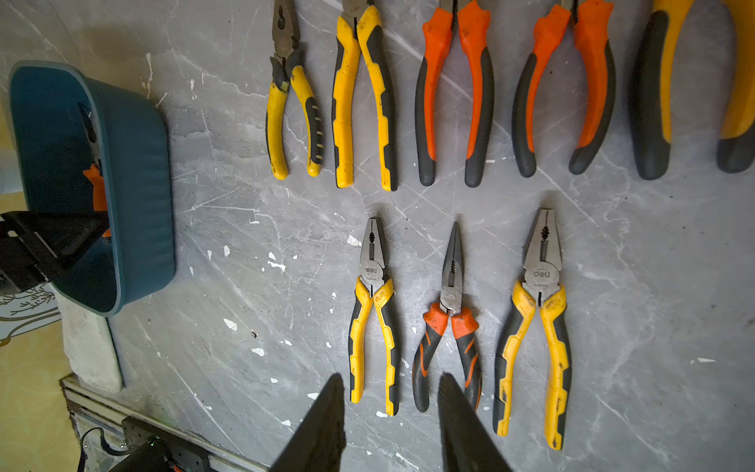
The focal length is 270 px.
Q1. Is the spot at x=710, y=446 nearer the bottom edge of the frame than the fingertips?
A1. Yes.

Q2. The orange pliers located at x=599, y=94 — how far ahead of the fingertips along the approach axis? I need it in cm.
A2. About 11.4 centimeters along the axis.

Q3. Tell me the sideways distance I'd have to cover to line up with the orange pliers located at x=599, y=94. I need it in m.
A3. Looks like 0.124 meters to the right.

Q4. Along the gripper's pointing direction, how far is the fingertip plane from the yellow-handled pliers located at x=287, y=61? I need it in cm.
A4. 20.1 centimeters in the pointing direction.

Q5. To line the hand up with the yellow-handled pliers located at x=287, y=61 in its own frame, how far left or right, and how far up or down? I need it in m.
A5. Go 0.086 meters to the left and 0.112 meters up.

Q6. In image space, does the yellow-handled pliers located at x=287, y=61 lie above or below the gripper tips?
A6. In the frame, the yellow-handled pliers located at x=287, y=61 is above the gripper tips.

